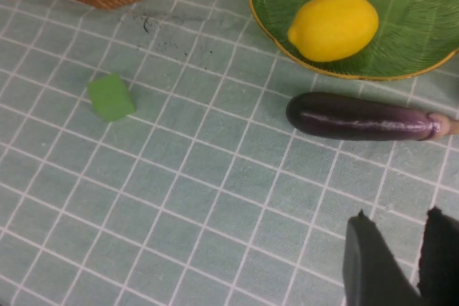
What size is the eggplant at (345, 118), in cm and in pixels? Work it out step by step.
Real span ≈ 15.1 cm
Edges: (286, 108), (443, 136)
Apparent span = √((443 − 286)² + (136 − 108)²) = 159 px
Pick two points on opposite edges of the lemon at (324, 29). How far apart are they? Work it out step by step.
Real span ≈ 8.4 cm
Edges: (290, 42), (375, 11)
Apparent span = √((375 − 290)² + (42 − 11)²) = 90 px
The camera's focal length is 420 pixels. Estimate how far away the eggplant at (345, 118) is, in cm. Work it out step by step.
Depth = focal length × real span / apparent span = 420 × 15.1 / 159 = 39.9 cm
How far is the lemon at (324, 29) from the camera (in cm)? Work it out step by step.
Depth = focal length × real span / apparent span = 420 × 8.4 / 90 = 39.2 cm
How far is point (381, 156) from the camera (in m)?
0.417
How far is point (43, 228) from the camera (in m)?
0.435
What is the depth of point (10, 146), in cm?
47.3
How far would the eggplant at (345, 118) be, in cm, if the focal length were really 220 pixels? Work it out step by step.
Depth = focal length × real span / apparent span = 220 × 15.1 / 159 = 20.9 cm
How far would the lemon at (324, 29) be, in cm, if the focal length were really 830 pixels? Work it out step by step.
Depth = focal length × real span / apparent span = 830 × 8.4 / 90 = 77.5 cm
